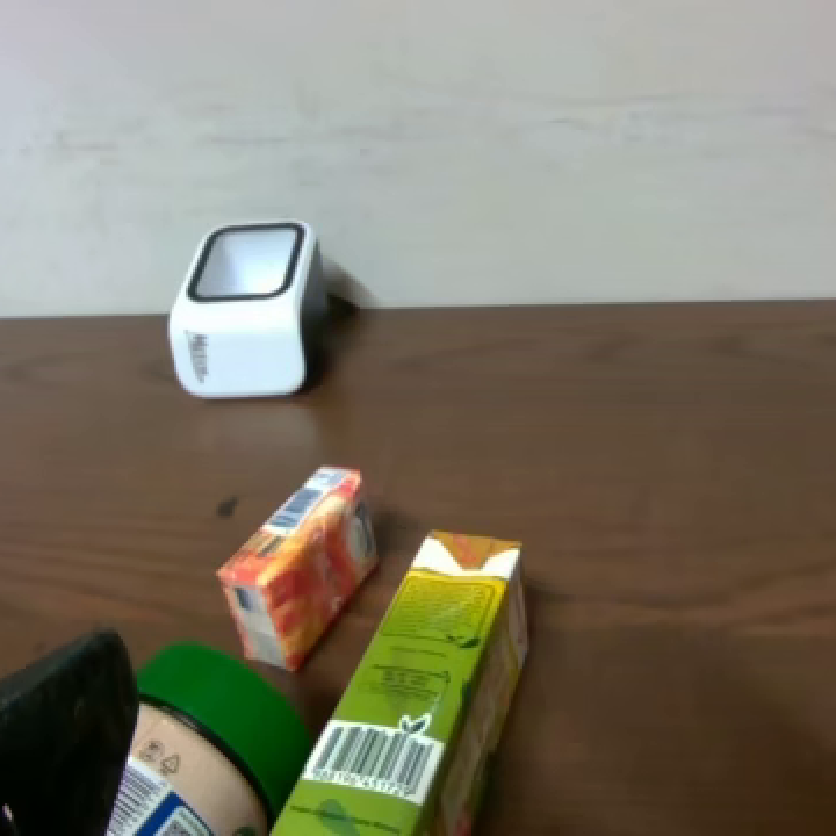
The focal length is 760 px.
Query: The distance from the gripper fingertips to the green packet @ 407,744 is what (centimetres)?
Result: Approximately 12.8cm
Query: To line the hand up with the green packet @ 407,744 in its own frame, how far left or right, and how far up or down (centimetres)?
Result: Left by 2.6cm, then down by 9.8cm
